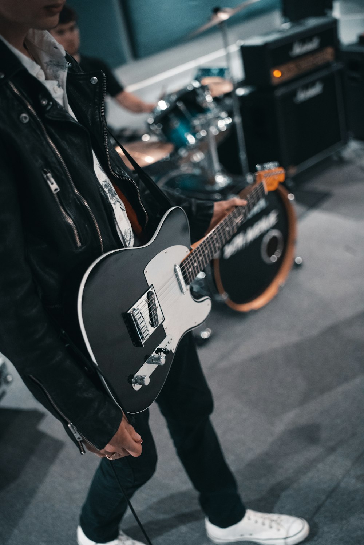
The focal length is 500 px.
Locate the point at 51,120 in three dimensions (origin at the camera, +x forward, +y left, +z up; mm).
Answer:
(863, 225, 263)

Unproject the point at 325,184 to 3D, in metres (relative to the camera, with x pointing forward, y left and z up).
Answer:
(3.59, -1.03, 0.64)

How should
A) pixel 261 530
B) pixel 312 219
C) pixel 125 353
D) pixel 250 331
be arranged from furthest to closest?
pixel 312 219 > pixel 250 331 > pixel 261 530 > pixel 125 353

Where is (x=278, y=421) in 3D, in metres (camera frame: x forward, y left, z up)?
(1.84, -0.35, -0.55)

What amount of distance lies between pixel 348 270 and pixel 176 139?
1.17 meters

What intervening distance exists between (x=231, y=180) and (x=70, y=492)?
65.5 inches

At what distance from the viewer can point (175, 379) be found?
121 centimetres

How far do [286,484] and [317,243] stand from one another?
5.33 ft

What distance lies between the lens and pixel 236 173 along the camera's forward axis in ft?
12.8

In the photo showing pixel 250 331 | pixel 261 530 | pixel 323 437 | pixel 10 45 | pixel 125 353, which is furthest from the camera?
pixel 250 331

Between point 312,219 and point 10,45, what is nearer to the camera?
point 10,45

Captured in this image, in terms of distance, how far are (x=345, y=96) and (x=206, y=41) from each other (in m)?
1.37

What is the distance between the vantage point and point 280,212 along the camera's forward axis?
2514 mm

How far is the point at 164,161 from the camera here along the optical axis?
8.07ft

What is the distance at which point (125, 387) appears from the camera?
1010 millimetres

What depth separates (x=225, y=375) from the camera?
2121mm

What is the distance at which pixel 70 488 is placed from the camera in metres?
1.74

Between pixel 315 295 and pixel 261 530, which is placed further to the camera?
pixel 315 295

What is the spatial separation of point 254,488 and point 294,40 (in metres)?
2.86

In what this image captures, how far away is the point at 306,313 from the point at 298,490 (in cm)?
97

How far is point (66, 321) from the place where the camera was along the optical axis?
0.96 metres

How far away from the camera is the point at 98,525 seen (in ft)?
4.38
